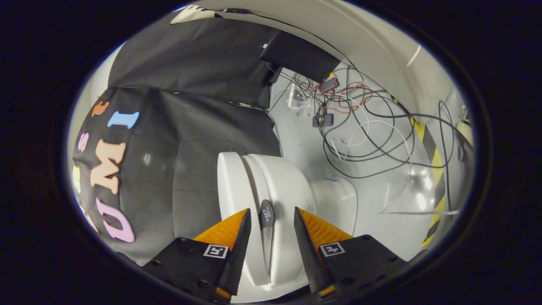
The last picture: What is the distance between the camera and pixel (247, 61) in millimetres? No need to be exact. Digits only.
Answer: 811
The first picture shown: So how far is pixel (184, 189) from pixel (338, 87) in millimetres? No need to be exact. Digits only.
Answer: 890
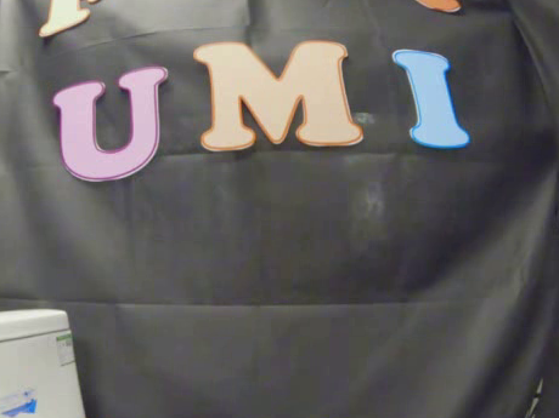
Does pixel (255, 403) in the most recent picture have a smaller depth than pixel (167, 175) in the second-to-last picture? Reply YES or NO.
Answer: NO
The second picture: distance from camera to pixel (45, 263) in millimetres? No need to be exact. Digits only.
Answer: 792
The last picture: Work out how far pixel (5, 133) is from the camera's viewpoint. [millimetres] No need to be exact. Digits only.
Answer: 833
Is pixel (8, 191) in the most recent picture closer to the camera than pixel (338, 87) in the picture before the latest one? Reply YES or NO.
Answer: NO
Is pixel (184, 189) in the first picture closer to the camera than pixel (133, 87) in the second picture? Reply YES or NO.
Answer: YES
